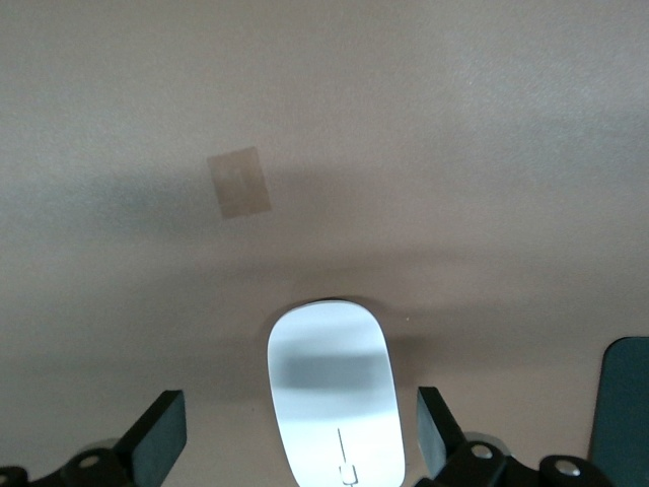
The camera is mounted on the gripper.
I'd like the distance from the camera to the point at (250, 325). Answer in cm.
20.2cm
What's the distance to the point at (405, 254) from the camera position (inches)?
7.5in
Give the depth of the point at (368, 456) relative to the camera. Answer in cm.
19.4cm
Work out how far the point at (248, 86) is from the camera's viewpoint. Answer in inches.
6.9in
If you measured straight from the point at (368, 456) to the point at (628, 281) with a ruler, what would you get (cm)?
15.3cm
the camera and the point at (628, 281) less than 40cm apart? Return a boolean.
true
